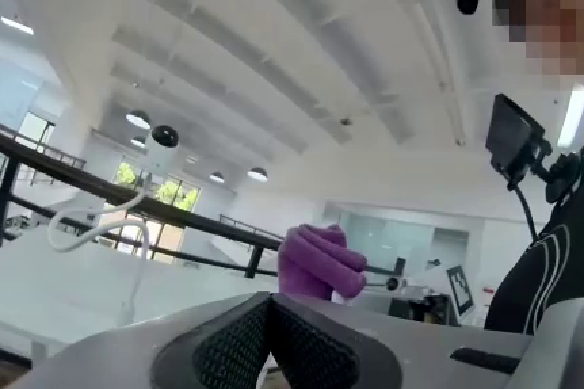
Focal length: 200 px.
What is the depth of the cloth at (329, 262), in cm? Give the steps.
Actual span ≈ 7.9 cm
Edges: (277, 260), (365, 264)
Span in pixels = √((365 − 277)² + (264 − 260)²) = 88 px
Depth = focal length × actual span / span in pixels = 200 × 7.9 / 88 = 18.0 cm
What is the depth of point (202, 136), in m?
7.133
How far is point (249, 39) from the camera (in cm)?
327.0
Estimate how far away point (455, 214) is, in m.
3.010
